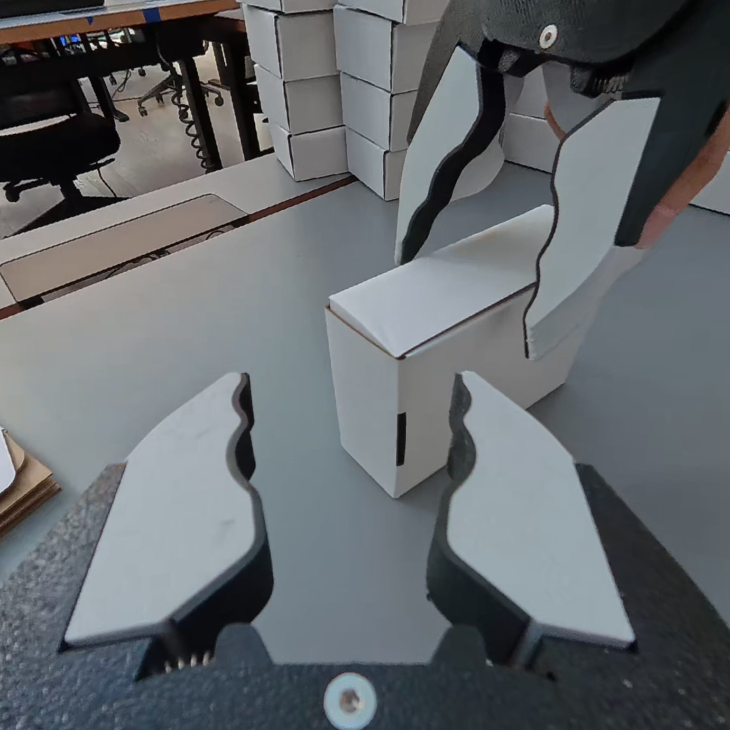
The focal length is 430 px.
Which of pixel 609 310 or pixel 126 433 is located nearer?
pixel 126 433

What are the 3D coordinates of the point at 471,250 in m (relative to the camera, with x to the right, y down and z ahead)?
(0.053, -0.056, 0.224)

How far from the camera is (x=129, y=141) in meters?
3.169

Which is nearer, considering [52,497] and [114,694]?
[114,694]

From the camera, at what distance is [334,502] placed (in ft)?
0.779

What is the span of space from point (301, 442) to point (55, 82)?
172.4 cm

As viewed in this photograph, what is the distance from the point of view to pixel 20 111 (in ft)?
5.825

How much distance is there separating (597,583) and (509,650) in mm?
17

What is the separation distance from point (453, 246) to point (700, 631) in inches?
7.75

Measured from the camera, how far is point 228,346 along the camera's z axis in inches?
13.56

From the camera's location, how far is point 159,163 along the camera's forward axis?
9.293ft

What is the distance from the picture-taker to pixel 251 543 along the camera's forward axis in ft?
0.225

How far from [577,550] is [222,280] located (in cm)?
40.5

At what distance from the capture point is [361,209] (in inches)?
20.51

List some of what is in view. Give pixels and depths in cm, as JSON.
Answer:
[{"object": "table", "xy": [670, 452], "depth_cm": 25.6}]

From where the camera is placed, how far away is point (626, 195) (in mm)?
145

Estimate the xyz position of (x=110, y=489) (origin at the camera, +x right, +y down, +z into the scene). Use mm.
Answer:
(-50, 24, 79)

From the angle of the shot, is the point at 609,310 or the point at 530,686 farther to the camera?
the point at 609,310
